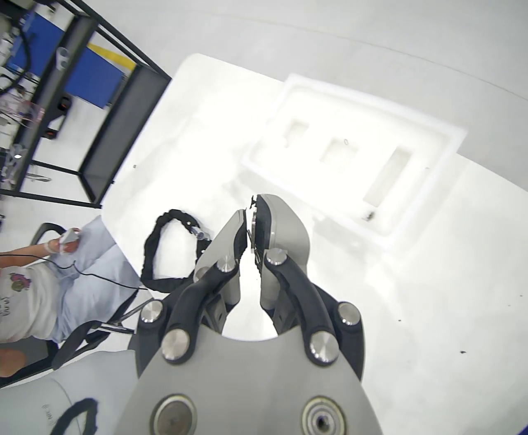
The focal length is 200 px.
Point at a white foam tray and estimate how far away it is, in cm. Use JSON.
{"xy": [365, 159], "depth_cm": 31.6}
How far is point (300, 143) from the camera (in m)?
0.366
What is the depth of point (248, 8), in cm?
135.3
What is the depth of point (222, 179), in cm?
46.2
